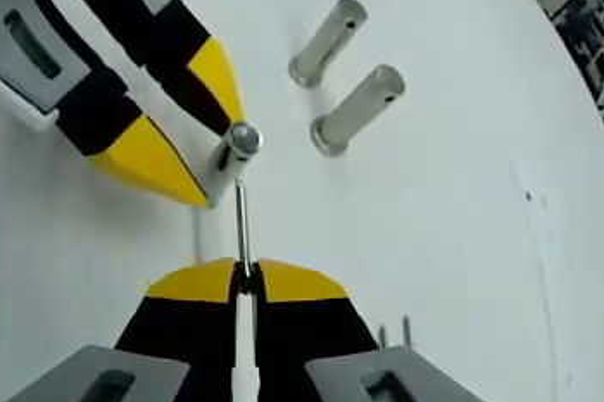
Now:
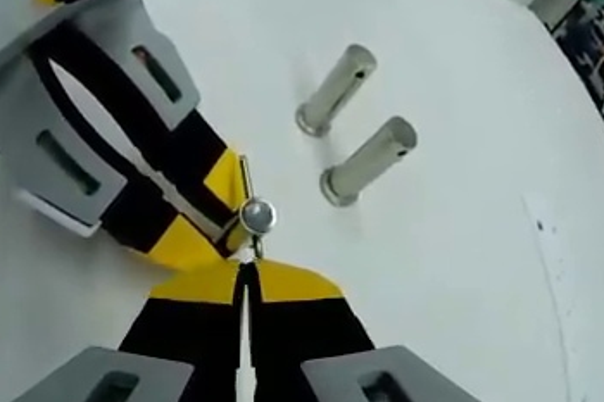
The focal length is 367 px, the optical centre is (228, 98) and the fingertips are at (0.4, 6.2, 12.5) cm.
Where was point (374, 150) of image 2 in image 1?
[362, 97]
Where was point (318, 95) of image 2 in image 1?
[310, 47]
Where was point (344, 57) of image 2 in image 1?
[335, 8]
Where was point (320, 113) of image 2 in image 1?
[311, 64]
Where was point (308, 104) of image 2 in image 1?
[300, 56]
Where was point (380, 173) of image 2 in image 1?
[369, 120]
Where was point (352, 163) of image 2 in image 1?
[342, 110]
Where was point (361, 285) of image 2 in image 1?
[348, 233]
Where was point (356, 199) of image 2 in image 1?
[345, 149]
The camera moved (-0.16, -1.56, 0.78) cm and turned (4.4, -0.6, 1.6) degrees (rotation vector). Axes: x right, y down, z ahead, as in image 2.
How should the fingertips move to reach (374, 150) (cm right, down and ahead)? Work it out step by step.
In image 1: (362, 97)
Lens distortion: too large to triangulate
Estimated depth ≈ 17.3 cm
Right of the camera ≈ 7.3 cm
Down from the camera ≈ 2.6 cm
From the fingertips = (right, down, depth) − fingertips = (7.3, 2.6, 17.3) − (0.4, 6.2, 12.5) = (6.9, -3.6, 4.8) cm
Between the fingers? no
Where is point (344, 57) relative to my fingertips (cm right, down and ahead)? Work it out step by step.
In image 1: (335, 8)
Lens distortion: too large to triangulate
Estimated depth ≈ 19.6 cm
Right of the camera ≈ 6.4 cm
Down from the camera ≈ -2.3 cm
From the fingertips = (right, down, depth) − fingertips = (6.4, -2.3, 19.6) − (0.4, 6.2, 12.5) = (6.0, -8.5, 7.1) cm
Between the fingers? no
